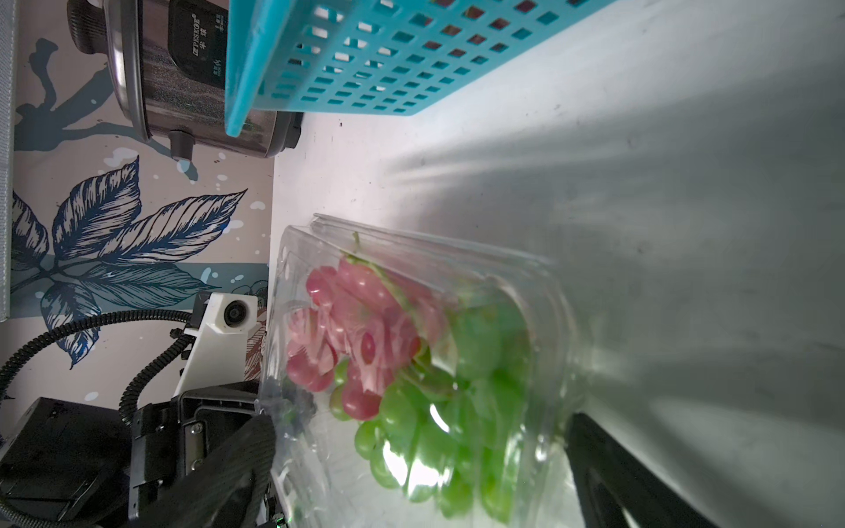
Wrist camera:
**Question:** The round stainless-steel rice cooker seen at column 137, row 87, relative to the gripper: left side or right side?
a. left b. right
**Answer:** a

**Question:** What is the depth gap between the gripper fingertips and the round stainless-steel rice cooker seen at column 137, row 87, along the approach direction only?
a. 7.3 cm b. 27.9 cm c. 11.4 cm d. 17.9 cm
**Answer:** b

